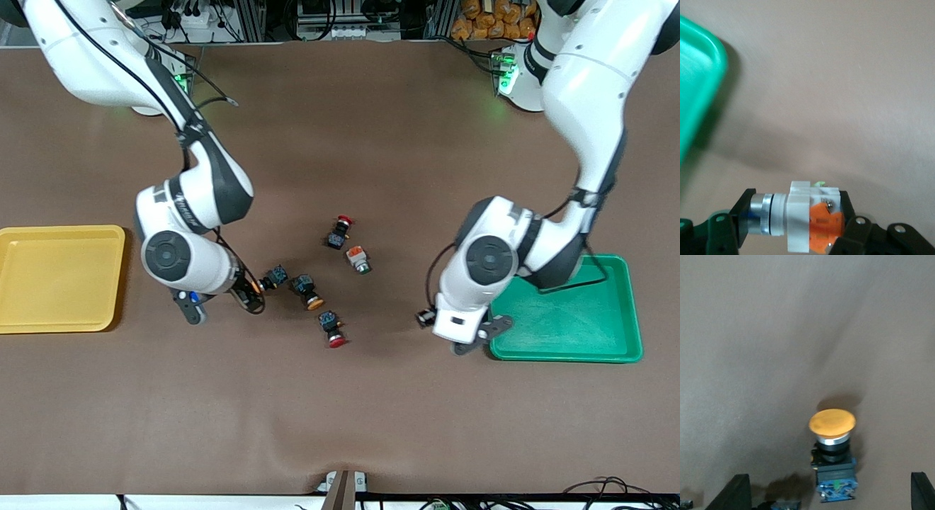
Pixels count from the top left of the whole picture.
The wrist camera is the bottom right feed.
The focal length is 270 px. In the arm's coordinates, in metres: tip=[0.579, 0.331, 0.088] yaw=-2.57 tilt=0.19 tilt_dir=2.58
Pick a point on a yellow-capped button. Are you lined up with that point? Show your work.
Yellow-capped button: at (832, 452)
Where the gripper would land: (828, 432)
Gap right in the picture ≈ 0.002 m
Gap up in the picture ≈ -0.023 m
Picture right, in the arm's axes = (cos(yaw), sin(yaw)) = (cos(-2.57), sin(-2.57)) = (-0.841, -0.541)
Picture up, in the arm's axes = (-sin(yaw), cos(yaw)) = (0.541, -0.841)
Move = gap right × picture right + gap up × picture up = 0.002 × (-0.841, -0.541) + (-0.023) × (0.541, -0.841) = (-0.014, 0.018) m
New position = tip + move = (0.579, 0.331) + (-0.014, 0.018) = (0.565, 0.349) m
Distance to move = √((-0.014)² + 0.018²) = 0.023 m
Lined up (within 0.02 m)? 0.023 ≥ 0.02, so no
